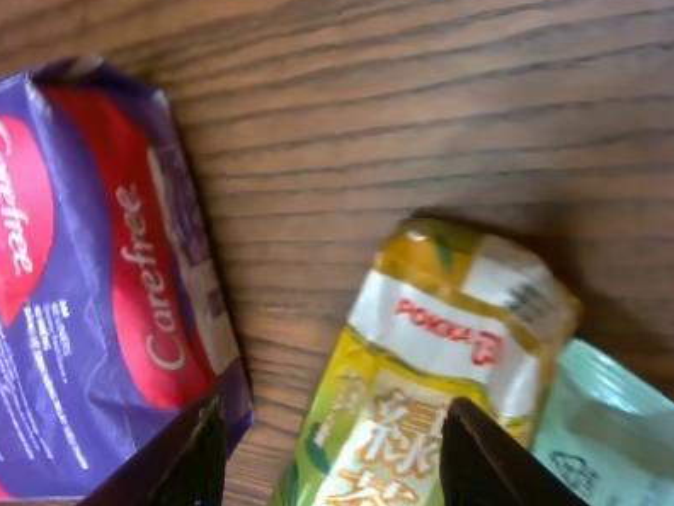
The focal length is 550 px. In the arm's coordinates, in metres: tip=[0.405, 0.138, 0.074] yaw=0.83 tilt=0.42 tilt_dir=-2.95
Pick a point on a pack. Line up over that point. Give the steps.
Pack: at (472, 321)
Spot straight below the gripper: (380, 351)
Gap right in the image ~ 0.020 m
Gap up in the image ~ 0.010 m
Image right, in the arm's axes = (cos(yaw), sin(yaw)) = (cos(0.83), sin(0.83)) = (0.675, 0.738)
Image up, in the arm's axes = (-sin(yaw), cos(yaw)) = (-0.738, 0.675)
Move = gap right * image right + gap up * image up = 0.020 * (0.675, 0.738) + 0.010 * (-0.738, 0.675) = (0.006, 0.022) m
Target = tip + move = (0.405, 0.138) + (0.006, 0.022) = (0.411, 0.160) m
Length of the move = sqrt(0.006**2 + 0.022**2) = 0.023 m
Lined up before moving (within 0.02 m)? 0.023 >= 0.02, so no
